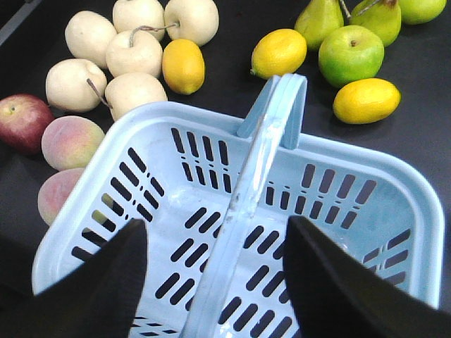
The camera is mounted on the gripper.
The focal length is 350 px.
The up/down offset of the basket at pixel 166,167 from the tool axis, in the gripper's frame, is 88 mm down.
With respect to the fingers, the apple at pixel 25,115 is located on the left.
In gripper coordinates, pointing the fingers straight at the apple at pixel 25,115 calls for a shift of 242 mm left and 49 mm down.
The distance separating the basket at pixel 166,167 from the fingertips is 283 mm.
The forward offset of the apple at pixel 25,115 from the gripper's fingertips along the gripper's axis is 345 mm.
